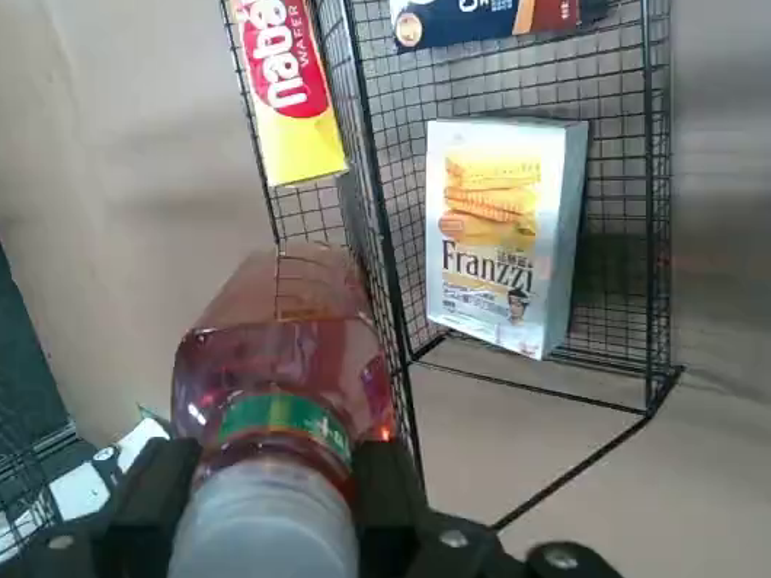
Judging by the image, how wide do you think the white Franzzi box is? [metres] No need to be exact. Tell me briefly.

Around 0.10 meters, I'd say.

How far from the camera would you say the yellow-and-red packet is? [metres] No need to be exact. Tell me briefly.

That's 0.23 meters.

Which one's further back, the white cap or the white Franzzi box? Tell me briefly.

The white Franzzi box, by depth.

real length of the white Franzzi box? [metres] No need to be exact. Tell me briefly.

0.16 meters end to end.

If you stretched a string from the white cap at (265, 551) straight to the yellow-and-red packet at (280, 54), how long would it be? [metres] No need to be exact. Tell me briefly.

Just about 0.19 meters.

